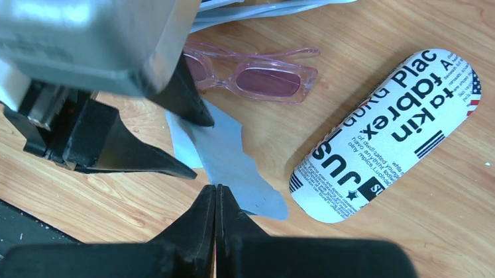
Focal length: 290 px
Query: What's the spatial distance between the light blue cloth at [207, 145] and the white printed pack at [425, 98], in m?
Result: about 0.160 m
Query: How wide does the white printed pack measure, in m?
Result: about 0.060 m
